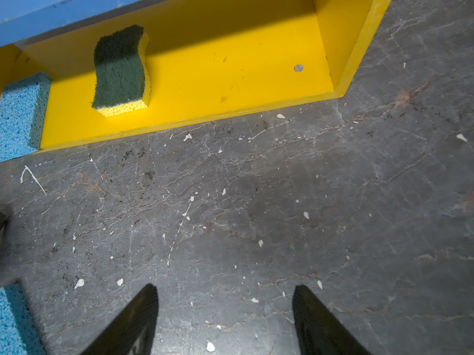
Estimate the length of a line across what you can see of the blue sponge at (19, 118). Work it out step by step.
True size ≈ 12.2 cm
Opposite edges: (11, 158), (28, 77)
Size in the image = √((28 − 11)² + (158 − 77)²) = 83 px
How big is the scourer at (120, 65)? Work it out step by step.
True size ≈ 11.0 cm
Opposite edges: (119, 31), (122, 113)
Size in the image = √((122 − 119)² + (113 − 31)²) = 82 px
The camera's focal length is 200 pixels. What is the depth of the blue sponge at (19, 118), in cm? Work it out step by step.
Depth = focal length × true size ÷ size in the image = 200 × 12.2 ÷ 83 = 29.4 cm
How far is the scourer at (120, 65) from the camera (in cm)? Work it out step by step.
Depth = focal length × true size ÷ size in the image = 200 × 11.0 ÷ 82 = 26.8 cm
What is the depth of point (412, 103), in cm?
19.9
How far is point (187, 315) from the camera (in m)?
0.193
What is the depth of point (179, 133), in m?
0.251
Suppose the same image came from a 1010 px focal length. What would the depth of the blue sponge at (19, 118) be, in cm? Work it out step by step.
Depth = focal length × true size ÷ size in the image = 1010 × 12.2 ÷ 83 = 148.5 cm
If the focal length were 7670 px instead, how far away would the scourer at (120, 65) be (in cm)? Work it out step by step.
Depth = focal length × true size ÷ size in the image = 7670 × 11.0 ÷ 82 = 1028.9 cm
